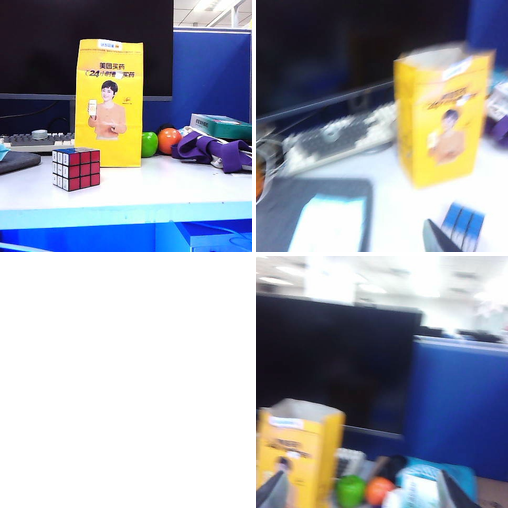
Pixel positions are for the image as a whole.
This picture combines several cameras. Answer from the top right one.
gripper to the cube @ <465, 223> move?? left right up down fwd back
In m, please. 0.197 m to the right; 0.265 m down; 0.216 m forward
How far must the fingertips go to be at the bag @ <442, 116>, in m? About 0.419 m
